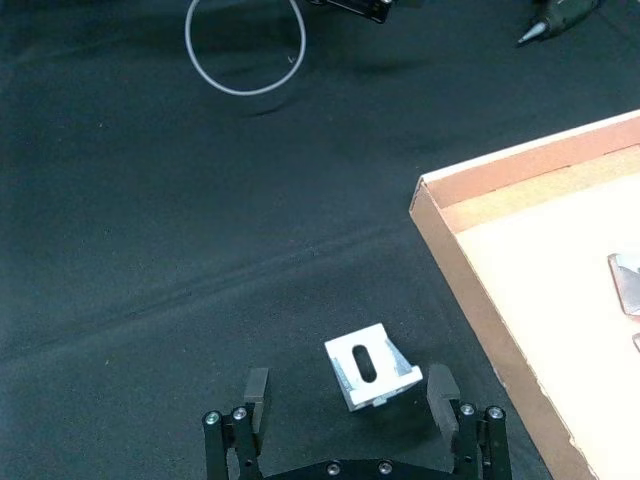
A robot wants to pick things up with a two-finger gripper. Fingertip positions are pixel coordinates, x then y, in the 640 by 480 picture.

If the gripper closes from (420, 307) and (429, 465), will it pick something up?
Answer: No

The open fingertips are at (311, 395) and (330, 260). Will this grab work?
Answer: No

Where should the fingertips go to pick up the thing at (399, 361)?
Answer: [[317, 381], [414, 346]]

